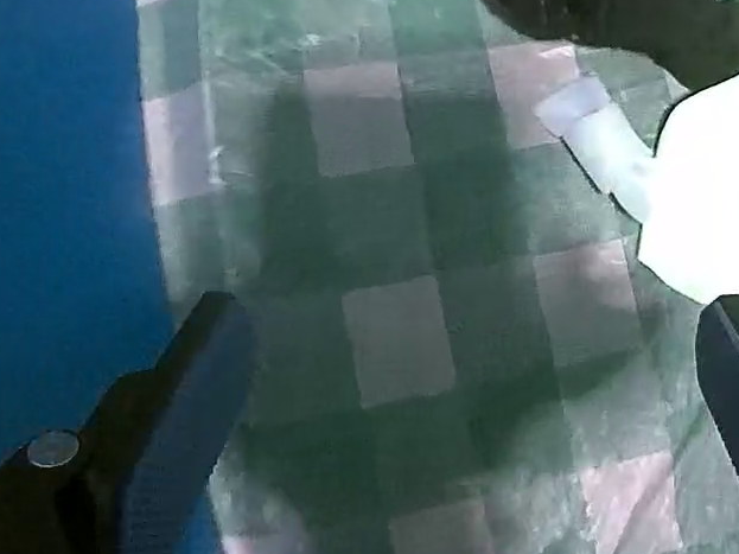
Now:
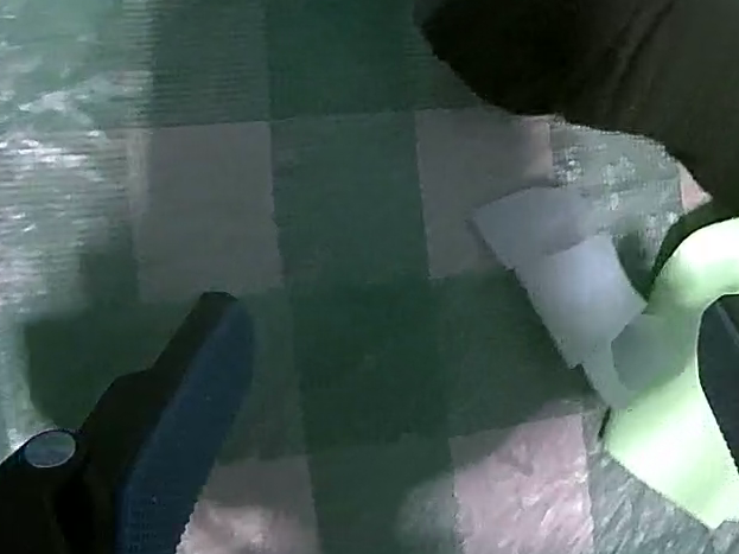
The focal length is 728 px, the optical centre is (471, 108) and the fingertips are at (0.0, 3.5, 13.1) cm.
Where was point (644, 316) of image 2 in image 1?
[652, 159]
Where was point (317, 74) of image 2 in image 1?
[423, 28]
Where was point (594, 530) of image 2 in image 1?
[642, 326]
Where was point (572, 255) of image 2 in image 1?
[597, 120]
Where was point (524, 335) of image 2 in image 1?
[574, 182]
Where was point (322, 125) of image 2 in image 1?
[429, 59]
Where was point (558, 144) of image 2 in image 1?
[581, 61]
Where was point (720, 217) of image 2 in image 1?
[692, 94]
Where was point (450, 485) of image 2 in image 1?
[535, 291]
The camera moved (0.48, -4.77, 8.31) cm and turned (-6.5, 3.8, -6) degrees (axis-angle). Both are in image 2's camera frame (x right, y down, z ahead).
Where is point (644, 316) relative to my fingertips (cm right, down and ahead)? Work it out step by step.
In image 1: (652, 159)
Lens distortion: small
Corrected for the turn = (652, 159) rotated by (6.5, -3.8, 6) degrees = (599, 92)
Parallax in y = 92 - 316 = -224 px
Pixels from centre = 92 - 108 = -16 px
Depth = (focal length * move down - pixels from centre * move ahead) / parallax = (728 * (-4.77) - (-16) * 8.31) / (-224) = (-3472.56 - (-132.96)) / (-224) = -3339.6 / (-224) = 14.9 cm
Right of the camera ~ 3.7 cm
Down from the camera ~ 4.5 cm
Offset = (right, down, depth) - fingertips = (3.7, 4.5, 14.9) - (0.0, 3.5, 13.1) = (3.7, 1.0, 1.8) cm
Would closing now pinch that exact spot? maybe
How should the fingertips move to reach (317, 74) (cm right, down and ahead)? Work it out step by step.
In image 1: (423, 28)
Lens distortion: small
Corrected for the turn = (423, 28) rotated by (6.5, -3.8, 6) degrees = (386, -65)
Parallax in y = -65 - 74 = -139 px
Pixels from centre = -65 - 108 = -173 px
Depth = (focal length * move down - pixels from centre * move ahead) / parallax = (728 * (-4.77) - (-173) * 8.31) / (-139) = (-3472.56 - (-1437.63)) / (-139) = -2034.93 / (-139) = 14.6 cm
Right of the camera = (x - centre x) * depth / focal length = (317 - 471) * 14.6 / 728 = -3.1 cm
Down from the camera = (y - centre y) * depth / focal length = (74 - 108) * 14.6 / 728 = -0.7 cm
Offset = (right, down, depth) - fingertips = (-3.1, -0.7, 14.6) - (0.0, 3.5, 13.1) = (-3.1, -4.2, 1.5) cm
Would closing now pinch that exact spot? no
